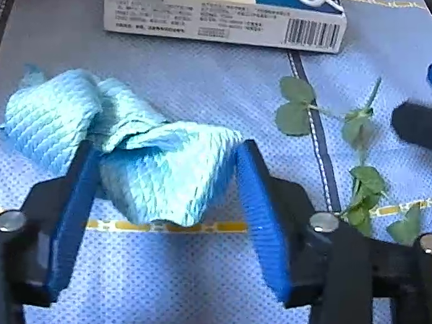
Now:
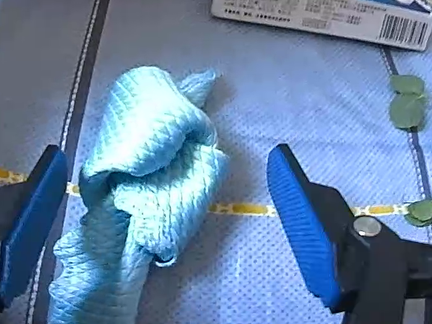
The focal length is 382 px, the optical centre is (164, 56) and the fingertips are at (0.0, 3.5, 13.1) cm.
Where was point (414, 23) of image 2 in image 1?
[323, 26]
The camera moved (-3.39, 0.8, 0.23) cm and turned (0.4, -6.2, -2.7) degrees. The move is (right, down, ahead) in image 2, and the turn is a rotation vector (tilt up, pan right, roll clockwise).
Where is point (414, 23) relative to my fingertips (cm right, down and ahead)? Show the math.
Same point in image 1: (323, 26)
Lens distortion: too large to triangulate
Estimated depth ~ 18.5 cm
Right of the camera ~ 14.4 cm
Down from the camera ~ -1.9 cm
From the fingertips = (right, down, depth) - fingertips = (14.4, -1.9, 18.5) - (0.0, 3.5, 13.1) = (14.4, -5.4, 5.4) cm
Between the fingers? no
